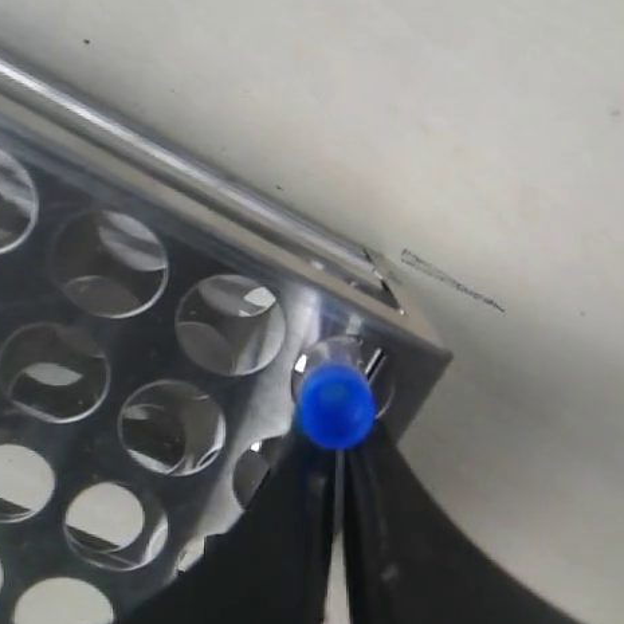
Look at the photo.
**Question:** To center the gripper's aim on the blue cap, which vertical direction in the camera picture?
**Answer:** I'd say up.

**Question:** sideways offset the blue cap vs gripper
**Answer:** 0.001 metres left, approximately.

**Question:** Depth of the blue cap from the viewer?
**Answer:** I'd say 0.102 metres.

